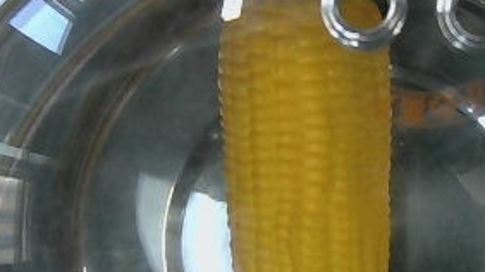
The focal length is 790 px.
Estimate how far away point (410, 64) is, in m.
0.26
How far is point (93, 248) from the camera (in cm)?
24.6
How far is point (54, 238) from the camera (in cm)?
22.6
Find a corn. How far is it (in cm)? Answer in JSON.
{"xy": [305, 102], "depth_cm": 21.9}
